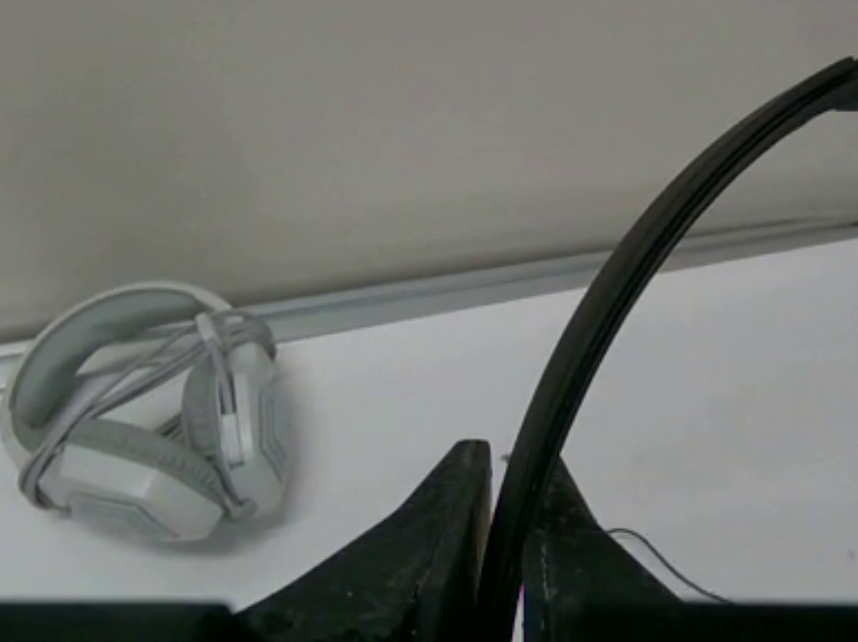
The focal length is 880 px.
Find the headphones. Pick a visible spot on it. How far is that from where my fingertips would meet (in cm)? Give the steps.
Where the fingertips would meet: pixel (505, 467), depth ≈ 14.9 cm
Headphones: pixel (212, 462), depth ≈ 54.3 cm
Forward = object depth − fingertip depth = 54.3 − 14.9 = 39.4 cm
Right of the fingertips ≈ -19.8 cm
Down from the fingertips ≈ 4.1 cm
Straight-line distance = √(forward² + right² + down²) = √(39.4² + (-19.8)² + 4.1²) = 44.3 cm
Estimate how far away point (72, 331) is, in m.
0.614
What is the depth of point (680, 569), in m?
0.651
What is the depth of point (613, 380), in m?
0.735
